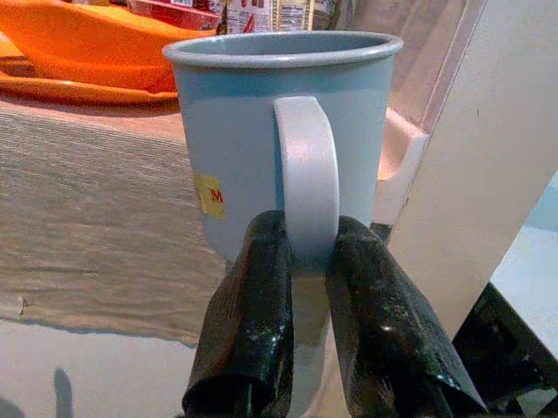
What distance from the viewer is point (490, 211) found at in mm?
244

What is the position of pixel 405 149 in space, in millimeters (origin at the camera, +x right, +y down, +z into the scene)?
(85, -38, 234)

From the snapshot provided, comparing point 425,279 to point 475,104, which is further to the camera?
point 425,279

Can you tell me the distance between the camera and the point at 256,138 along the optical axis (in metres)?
0.102

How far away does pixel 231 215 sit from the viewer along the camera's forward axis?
0.129 m

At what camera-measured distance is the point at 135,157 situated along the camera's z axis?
22.8 centimetres

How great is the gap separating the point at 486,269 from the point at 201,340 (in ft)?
0.891

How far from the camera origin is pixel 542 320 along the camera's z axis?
0.900ft

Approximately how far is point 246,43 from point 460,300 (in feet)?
0.836

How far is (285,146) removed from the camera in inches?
3.39

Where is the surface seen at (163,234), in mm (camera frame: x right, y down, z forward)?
(-84, 21, 258)

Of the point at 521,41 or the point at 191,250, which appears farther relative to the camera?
the point at 191,250

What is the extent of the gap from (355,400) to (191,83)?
0.094 metres

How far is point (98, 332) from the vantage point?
32.0 centimetres

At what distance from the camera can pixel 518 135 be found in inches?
8.52

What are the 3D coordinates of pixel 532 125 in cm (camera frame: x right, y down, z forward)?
(15.5, -4.9, 21.3)

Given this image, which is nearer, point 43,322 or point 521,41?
point 521,41

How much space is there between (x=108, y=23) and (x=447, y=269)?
0.973ft

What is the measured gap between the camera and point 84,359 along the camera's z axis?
340 mm

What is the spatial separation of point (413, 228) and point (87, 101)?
24.5cm

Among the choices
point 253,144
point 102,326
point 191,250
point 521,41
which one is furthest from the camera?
point 102,326

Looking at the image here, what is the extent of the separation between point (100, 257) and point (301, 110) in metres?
0.238

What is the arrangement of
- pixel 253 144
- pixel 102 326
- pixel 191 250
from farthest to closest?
pixel 102 326, pixel 191 250, pixel 253 144
